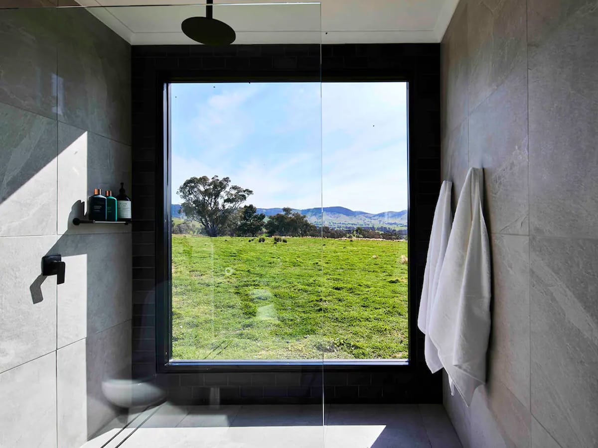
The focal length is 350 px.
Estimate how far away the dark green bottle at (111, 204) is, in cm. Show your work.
Edge pixels: (110, 190), (111, 221)
True size ≈ 13.0 cm
Size in pixels = √((111 − 110)² + (221 − 190)²) = 31 px
Distance from the camera = focal length × true size / size in pixels = 350 × 13.0 / 31 = 146.8 cm
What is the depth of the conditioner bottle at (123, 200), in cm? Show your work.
Edge pixels: (123, 182), (124, 221)
True size ≈ 16.7 cm
Size in pixels = √((124 − 123)² + (221 − 182)²) = 39 px
Distance from the camera = focal length × true size / size in pixels = 350 × 16.7 / 39 = 149.9 cm
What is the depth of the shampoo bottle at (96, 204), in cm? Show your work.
Edge pixels: (96, 188), (96, 221)
True size ≈ 13.4 cm
Size in pixels = 221 − 188 = 33 px
Distance from the camera = focal length × true size / size in pixels = 350 × 13.4 / 33 = 142.1 cm
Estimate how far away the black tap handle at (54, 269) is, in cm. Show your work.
Edge pixels: (57, 254), (57, 284)
True size ≈ 12.4 cm
Size in pixels = 284 − 254 = 30 px
Distance from the camera = focal length × true size / size in pixels = 350 × 12.4 / 30 = 144.7 cm
